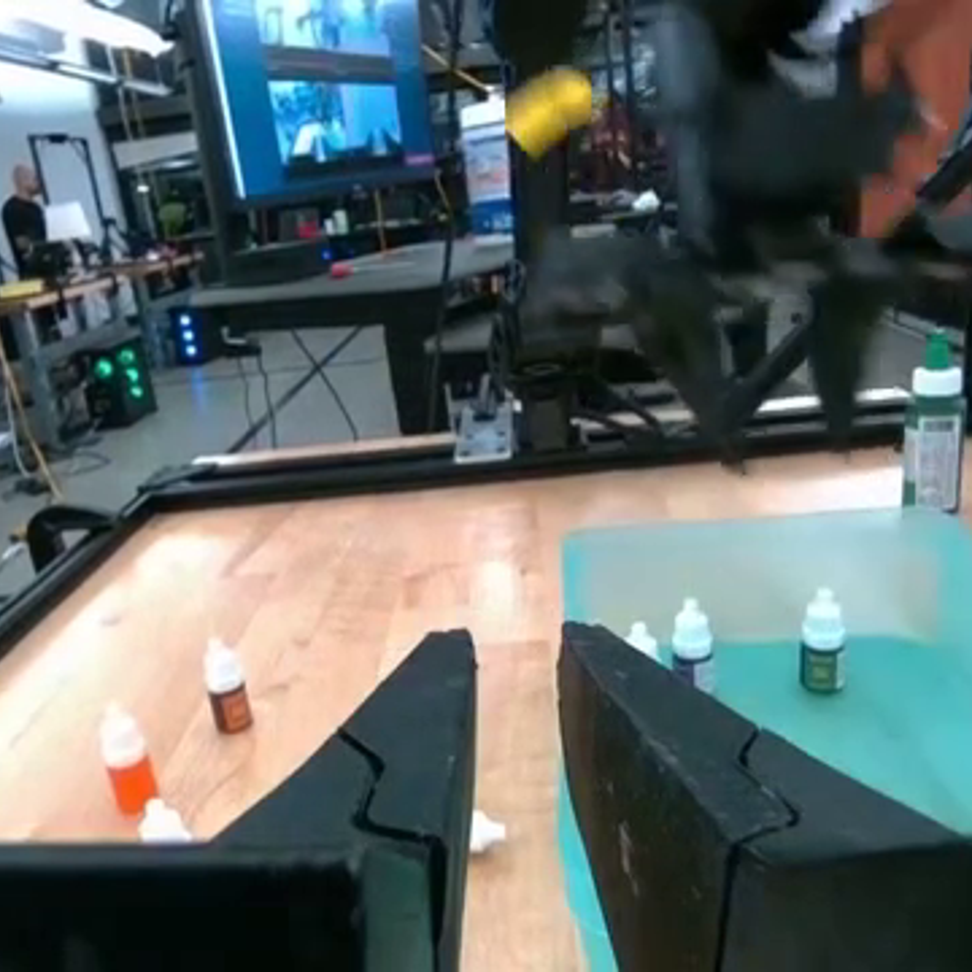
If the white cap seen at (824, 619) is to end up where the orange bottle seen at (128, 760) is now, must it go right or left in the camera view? left
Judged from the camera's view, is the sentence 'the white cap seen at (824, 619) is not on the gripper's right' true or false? false
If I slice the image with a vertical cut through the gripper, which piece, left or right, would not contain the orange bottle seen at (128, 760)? right
